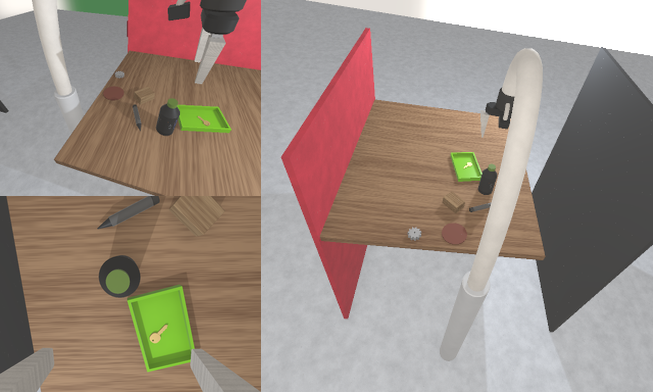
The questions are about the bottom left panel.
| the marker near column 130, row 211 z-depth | 300 mm. |
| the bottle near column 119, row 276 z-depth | 213 mm. |
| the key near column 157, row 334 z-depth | 368 mm. |
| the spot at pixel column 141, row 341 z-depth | 357 mm. |
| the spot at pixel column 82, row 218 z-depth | 319 mm. |
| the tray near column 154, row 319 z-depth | 363 mm. |
